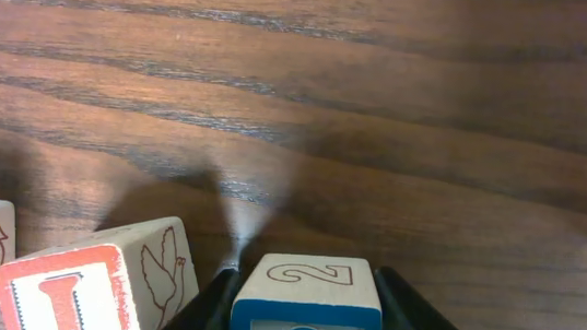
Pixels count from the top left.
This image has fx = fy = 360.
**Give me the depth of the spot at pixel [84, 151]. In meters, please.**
~0.106 m.

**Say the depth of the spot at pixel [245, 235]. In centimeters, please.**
~10.1 cm.

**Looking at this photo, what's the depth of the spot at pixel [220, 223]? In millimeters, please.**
~102 mm.

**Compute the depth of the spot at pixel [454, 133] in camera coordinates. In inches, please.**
~3.7 in.

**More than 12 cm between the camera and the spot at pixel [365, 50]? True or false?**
False.

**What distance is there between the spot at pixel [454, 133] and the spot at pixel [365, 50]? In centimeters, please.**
~3.2 cm.

